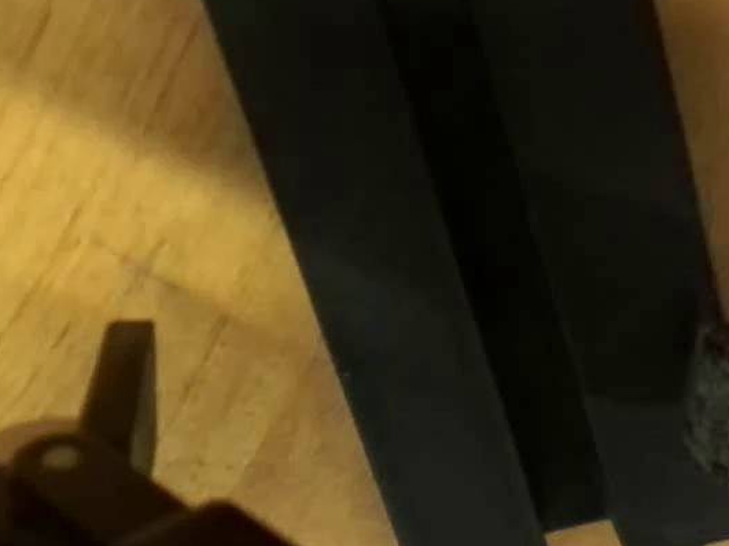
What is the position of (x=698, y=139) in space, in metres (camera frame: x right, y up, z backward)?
(0.055, 0.023, -0.177)

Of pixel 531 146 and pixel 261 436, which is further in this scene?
pixel 261 436

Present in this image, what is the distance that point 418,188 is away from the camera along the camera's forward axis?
165 mm

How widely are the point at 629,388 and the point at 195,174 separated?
84 millimetres

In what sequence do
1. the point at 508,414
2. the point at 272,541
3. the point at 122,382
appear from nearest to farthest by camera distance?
the point at 272,541
the point at 122,382
the point at 508,414

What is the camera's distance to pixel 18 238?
0.589 feet

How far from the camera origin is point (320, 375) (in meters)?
0.19

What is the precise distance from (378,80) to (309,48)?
0.01 m

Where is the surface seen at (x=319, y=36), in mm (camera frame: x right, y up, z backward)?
(-7, 37, -155)

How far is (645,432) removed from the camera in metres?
0.19

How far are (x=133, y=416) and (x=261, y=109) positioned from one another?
0.186 feet

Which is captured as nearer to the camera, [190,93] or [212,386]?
[190,93]

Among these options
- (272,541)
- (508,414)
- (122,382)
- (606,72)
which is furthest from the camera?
(508,414)

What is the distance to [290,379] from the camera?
0.630ft

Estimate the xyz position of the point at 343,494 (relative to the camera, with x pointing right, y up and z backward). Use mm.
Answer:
(-5, -43, -202)

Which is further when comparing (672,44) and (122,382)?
(672,44)

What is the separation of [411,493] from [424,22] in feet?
0.28

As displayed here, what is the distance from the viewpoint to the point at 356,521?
0.20 meters

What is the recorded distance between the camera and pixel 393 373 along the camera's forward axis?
0.586 ft

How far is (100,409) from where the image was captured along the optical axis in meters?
0.12

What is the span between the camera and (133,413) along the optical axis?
0.13 meters

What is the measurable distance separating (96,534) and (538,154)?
97mm

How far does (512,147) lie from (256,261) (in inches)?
1.98
